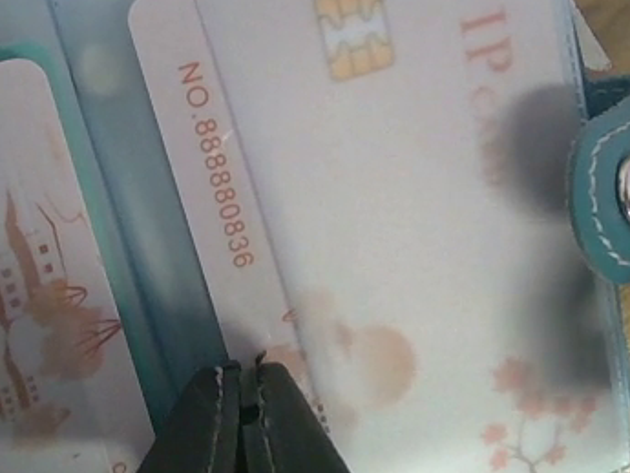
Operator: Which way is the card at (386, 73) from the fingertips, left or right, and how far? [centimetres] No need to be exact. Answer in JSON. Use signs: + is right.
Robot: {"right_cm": 2}
